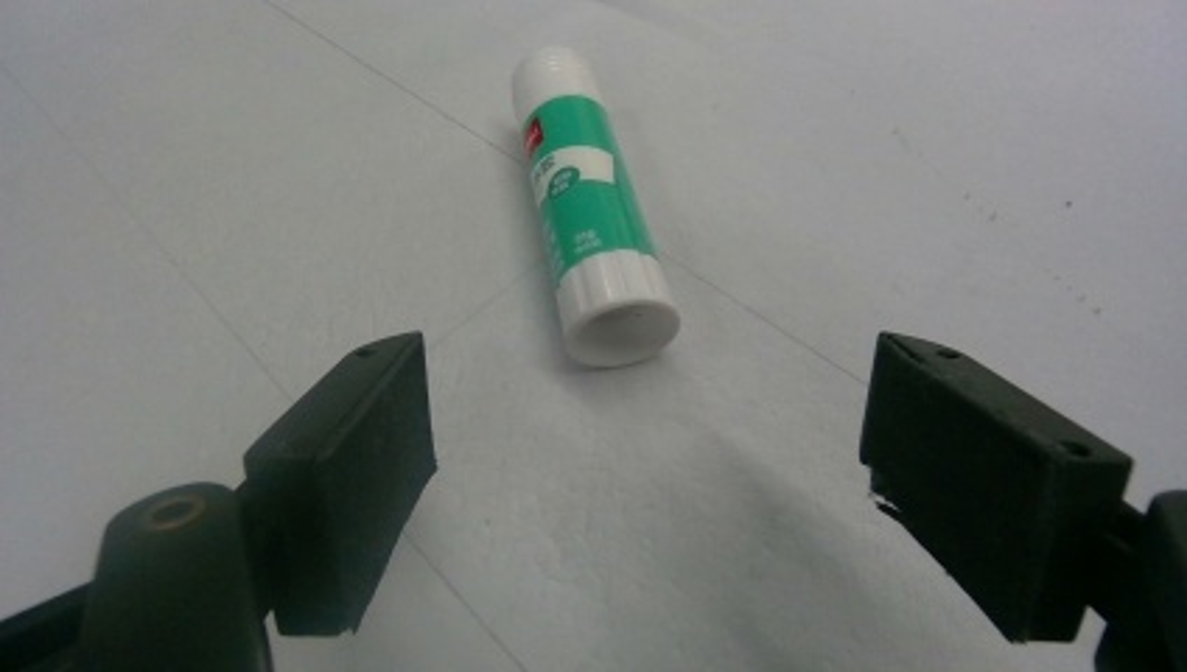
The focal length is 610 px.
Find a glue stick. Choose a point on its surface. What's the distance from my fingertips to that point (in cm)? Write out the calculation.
Where the fingertips would meet: pixel (640, 371), depth ≈ 11.2 cm
Glue stick: pixel (589, 211), depth ≈ 14.0 cm
Ahead = object depth - fingertip depth = 14.0 - 11.2 = 2.8 cm
Right of the fingertips ≈ -1.0 cm
Down from the fingertips ≈ -3.5 cm
Total distance = √(ahead² + right² + down²) = √(2.8² + (-1.0)² + (-3.5)²) = 4.6 cm
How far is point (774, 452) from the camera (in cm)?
13.4
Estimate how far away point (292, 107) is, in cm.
20.9
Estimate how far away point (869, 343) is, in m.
0.148
